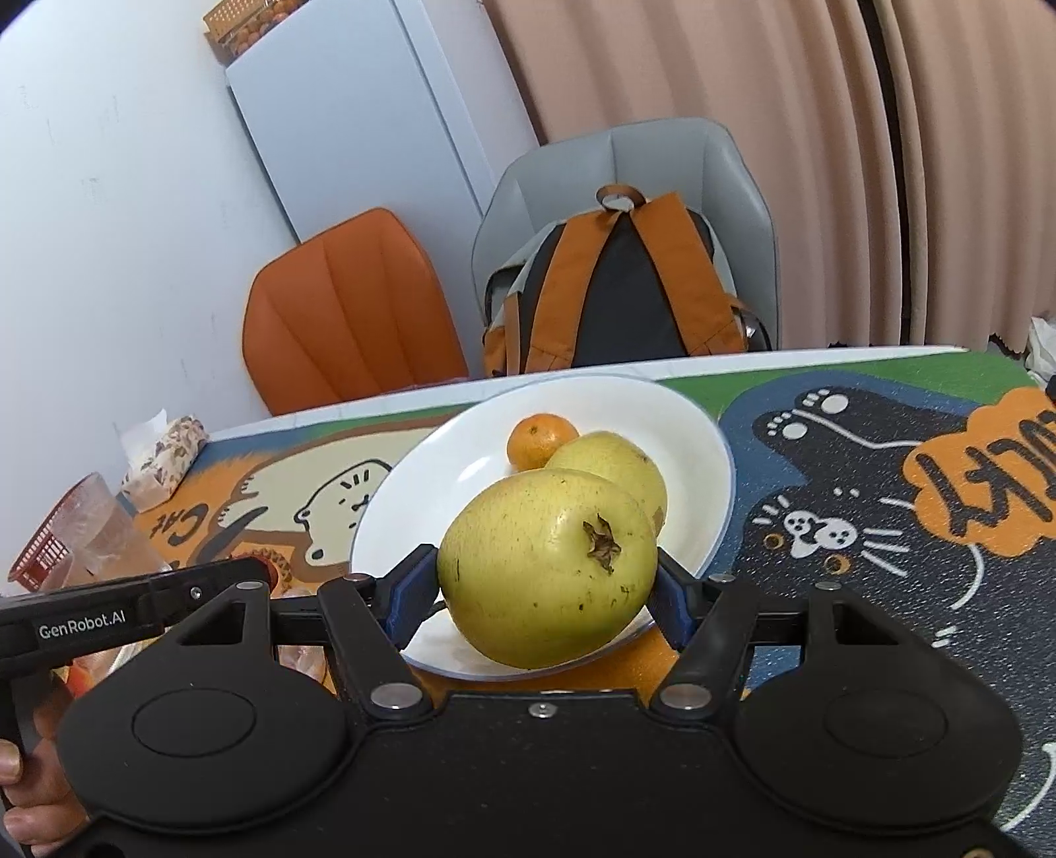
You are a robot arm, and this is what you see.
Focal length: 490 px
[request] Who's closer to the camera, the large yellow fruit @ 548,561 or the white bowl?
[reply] The large yellow fruit
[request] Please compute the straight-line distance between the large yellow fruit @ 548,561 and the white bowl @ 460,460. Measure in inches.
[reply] About 8.8 inches
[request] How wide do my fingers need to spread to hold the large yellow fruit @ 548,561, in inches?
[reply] About 2.1 inches
